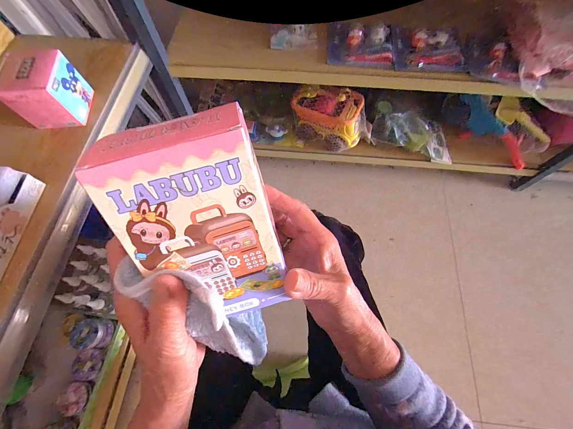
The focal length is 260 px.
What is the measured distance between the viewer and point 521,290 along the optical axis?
814 mm

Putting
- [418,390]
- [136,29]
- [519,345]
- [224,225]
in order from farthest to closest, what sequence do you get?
[519,345]
[136,29]
[418,390]
[224,225]

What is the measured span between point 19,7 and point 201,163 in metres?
0.915

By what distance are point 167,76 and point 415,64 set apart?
603 mm

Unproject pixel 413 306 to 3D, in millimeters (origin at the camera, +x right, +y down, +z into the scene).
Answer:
(405, 291, 824)

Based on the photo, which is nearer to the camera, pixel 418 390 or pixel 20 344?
pixel 418 390

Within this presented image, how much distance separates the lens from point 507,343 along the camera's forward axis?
0.783 meters

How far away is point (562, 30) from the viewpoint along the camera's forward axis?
0.578 m

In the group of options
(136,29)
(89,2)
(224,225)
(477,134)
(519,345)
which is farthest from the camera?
(477,134)

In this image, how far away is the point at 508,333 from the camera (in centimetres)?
79.4

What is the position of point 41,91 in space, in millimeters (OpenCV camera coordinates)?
(-397, -199, 420)

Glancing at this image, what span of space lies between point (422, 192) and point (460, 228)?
0.585 feet

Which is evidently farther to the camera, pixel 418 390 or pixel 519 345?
pixel 519 345

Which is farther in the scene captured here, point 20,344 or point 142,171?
point 20,344

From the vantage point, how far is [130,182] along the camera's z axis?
143 mm

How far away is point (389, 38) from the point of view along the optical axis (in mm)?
630

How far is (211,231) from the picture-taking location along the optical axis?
0.166m

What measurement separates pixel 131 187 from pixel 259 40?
2.289ft

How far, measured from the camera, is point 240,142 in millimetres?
143

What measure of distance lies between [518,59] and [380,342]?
716 mm

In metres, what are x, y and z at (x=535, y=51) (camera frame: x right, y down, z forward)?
(0.533, -0.350, 0.556)

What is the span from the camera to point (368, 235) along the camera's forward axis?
0.904 metres

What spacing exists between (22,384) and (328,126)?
1.008 metres
